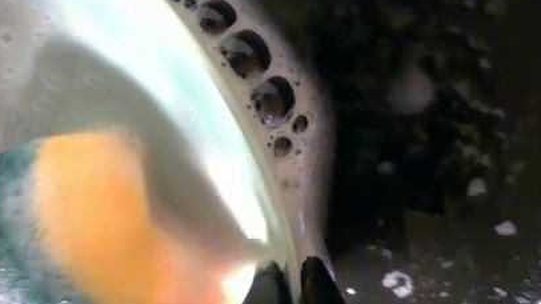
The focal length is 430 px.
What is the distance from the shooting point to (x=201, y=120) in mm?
108

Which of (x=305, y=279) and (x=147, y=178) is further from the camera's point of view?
(x=147, y=178)

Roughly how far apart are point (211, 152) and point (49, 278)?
5.8cm

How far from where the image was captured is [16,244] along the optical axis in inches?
4.79

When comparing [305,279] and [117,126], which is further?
[117,126]

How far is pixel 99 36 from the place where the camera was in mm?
104

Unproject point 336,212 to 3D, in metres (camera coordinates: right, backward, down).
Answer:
(0.017, -0.111, 0.015)

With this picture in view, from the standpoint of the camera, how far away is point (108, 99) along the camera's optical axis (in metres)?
0.11

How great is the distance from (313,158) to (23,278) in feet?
0.29

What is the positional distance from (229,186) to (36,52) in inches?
2.31

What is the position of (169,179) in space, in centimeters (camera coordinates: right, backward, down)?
(-2.6, -11.3, 0.7)

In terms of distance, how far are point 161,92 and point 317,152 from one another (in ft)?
0.14

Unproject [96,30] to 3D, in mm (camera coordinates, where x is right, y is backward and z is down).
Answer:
(-42, -104, -29)

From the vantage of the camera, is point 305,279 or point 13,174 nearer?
point 305,279

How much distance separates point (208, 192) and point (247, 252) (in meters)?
0.02

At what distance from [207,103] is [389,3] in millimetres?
48

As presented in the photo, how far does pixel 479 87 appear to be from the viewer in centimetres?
9.0

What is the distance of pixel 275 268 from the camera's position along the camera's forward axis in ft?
0.29

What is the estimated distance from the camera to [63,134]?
11.6cm

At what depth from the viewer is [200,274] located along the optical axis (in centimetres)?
11.7

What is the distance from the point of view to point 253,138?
107 millimetres
